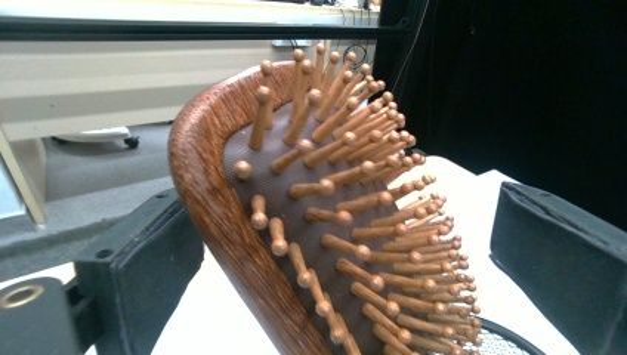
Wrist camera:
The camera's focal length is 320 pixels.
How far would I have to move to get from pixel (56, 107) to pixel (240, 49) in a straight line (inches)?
Straight line: 24.9in.
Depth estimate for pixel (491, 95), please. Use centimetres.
Approximately 124.3cm.
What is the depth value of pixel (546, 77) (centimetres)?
Its depth is about 106.1cm.
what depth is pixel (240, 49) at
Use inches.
Depth: 48.1in.
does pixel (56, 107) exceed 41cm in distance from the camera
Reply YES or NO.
YES
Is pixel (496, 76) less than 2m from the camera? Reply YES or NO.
YES
